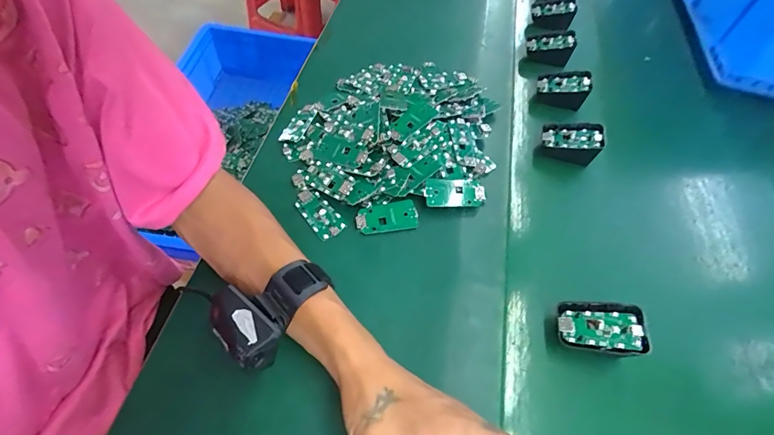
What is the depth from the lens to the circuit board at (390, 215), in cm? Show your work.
Edges: (355, 222), (418, 213)
Physical span across the line of sight ≈ 6.6 cm
Span in pixels = √((418 − 355)² + (222 − 213)²) = 64 px
Focal length ≈ 390 px
Depth = focal length × physical span ÷ span in pixels = 390 × 6.6 ÷ 64 = 40.2 cm
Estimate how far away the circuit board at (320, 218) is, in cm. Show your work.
Edges: (300, 191), (337, 235)
Physical span across the line of sight ≈ 6.1 cm
Span in pixels = √((337 − 300)² + (235 − 191)²) = 57 px
Depth = focal length × physical span ÷ span in pixels = 390 × 6.1 ÷ 57 = 41.7 cm
